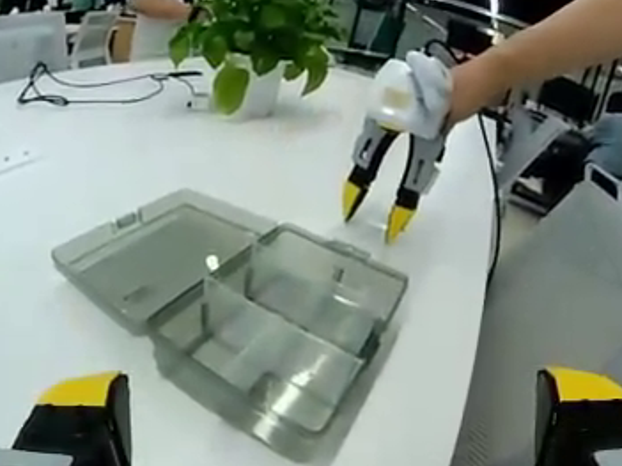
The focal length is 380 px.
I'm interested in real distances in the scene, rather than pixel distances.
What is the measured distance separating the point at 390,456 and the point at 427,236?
0.302m

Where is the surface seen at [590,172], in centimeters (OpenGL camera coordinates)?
(186.3, 37.8, -195.8)

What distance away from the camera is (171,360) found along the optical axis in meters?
0.199

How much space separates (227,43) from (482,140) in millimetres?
847

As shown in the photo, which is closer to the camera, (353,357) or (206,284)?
(206,284)

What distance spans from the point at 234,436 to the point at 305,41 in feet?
2.110

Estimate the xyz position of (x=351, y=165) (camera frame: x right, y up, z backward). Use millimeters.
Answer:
(67, 111, -605)

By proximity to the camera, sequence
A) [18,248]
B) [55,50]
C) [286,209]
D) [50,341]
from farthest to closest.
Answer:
[55,50] > [286,209] > [18,248] > [50,341]

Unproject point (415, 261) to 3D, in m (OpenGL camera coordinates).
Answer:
(0.113, -0.031, -0.395)

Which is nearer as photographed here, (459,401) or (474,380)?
(459,401)

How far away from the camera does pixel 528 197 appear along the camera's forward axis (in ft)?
8.395

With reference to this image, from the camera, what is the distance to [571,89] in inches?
101.59

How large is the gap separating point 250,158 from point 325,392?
0.392 metres

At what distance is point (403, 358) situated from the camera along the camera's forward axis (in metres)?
0.271

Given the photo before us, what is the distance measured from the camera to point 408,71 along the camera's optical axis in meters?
0.297

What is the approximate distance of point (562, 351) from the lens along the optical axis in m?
0.227

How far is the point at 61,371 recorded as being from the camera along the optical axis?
19.1 centimetres

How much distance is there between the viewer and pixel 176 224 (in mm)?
324

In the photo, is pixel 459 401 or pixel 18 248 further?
pixel 18 248

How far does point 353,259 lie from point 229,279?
0.326 feet

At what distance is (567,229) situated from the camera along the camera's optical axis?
0.319 metres

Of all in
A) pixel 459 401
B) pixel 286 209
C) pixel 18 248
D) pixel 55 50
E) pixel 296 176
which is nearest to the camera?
pixel 459 401

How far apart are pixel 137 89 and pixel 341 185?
0.591 meters
